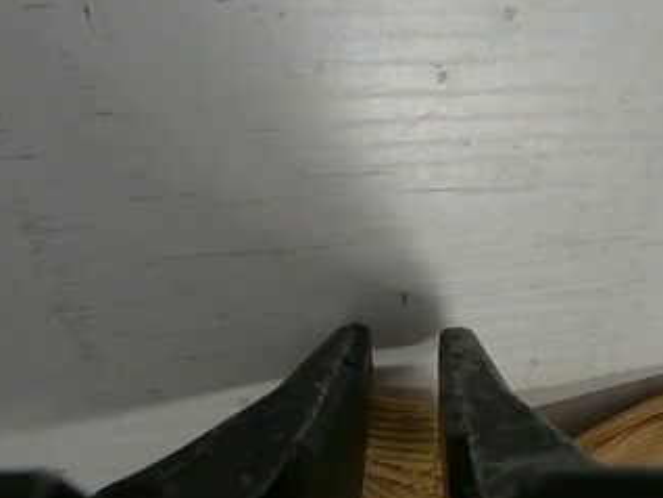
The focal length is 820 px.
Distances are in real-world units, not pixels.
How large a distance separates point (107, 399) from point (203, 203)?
0.132 feet

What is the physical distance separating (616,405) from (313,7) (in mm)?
114

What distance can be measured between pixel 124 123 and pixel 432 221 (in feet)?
0.174

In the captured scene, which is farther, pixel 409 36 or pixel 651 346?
pixel 651 346

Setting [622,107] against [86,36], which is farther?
[622,107]

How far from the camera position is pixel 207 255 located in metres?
0.135

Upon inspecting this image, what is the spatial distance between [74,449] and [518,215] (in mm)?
88

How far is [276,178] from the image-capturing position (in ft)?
0.429

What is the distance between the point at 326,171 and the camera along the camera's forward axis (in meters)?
0.132

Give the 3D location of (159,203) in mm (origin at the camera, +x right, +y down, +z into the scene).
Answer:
(-26, -7, 128)

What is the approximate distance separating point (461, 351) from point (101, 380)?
0.201 ft

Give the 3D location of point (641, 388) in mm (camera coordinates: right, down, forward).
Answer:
(70, 32, 178)

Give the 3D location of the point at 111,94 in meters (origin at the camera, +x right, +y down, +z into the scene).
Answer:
(-0.030, -0.021, 0.118)

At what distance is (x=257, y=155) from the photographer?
128 mm

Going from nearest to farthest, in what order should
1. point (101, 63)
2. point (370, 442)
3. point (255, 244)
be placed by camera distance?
1. point (101, 63)
2. point (255, 244)
3. point (370, 442)

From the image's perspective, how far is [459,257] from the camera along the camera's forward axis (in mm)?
147

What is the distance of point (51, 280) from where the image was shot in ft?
0.429

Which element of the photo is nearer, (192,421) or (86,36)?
(86,36)

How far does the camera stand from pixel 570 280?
0.156m

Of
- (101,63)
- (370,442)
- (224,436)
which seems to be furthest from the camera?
(370,442)

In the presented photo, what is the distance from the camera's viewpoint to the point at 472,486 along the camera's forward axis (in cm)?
7.7

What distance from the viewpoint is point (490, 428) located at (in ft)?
0.307
